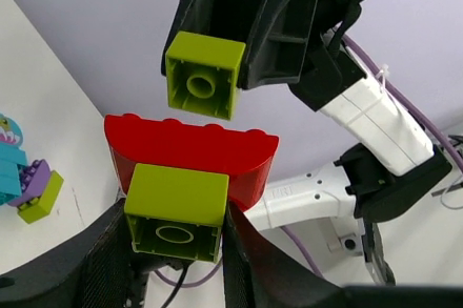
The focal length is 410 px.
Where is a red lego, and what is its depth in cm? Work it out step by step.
Pixel: (239, 155)
Edges: (112, 152), (267, 172)
Size in pixels = sqrt((267 - 112)**2 + (172 - 152)**2) = 156 px
Physical size ~ 5.4 cm
Depth = focal length * physical size / size in pixels = 410 * 5.4 / 156 = 14.2 cm
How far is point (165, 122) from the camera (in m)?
0.15
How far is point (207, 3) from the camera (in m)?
0.23
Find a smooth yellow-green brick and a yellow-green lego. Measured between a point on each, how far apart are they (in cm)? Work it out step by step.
Smooth yellow-green brick: at (38, 208), depth ~ 45.5 cm
Yellow-green lego: at (201, 61), depth ~ 17.3 cm
Gap in the image plane ~ 20.0 cm
Depth gap = 45.5 - 17.3 = 28.2 cm
Total distance = sqrt(gap in the image plane**2 + depth gap**2) = sqrt(20.0**2 + 28.2**2) = 34.6 cm
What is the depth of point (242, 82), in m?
0.19
